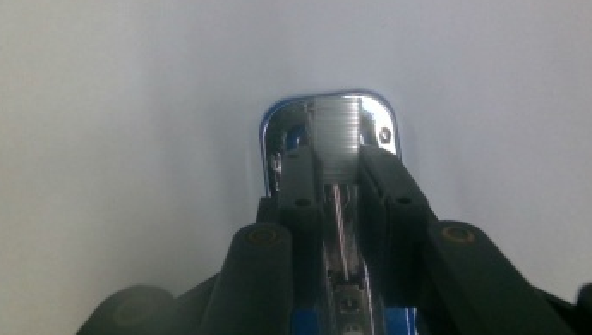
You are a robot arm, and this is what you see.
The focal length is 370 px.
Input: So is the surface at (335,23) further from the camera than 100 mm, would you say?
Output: yep
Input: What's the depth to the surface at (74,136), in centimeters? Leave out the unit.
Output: 17.1
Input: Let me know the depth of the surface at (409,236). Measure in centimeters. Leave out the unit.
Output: 7.5
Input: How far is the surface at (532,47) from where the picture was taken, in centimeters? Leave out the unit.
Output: 15.6
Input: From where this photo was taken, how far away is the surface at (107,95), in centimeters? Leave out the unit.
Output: 17.0
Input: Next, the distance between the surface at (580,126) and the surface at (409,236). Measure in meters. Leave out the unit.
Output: 0.131
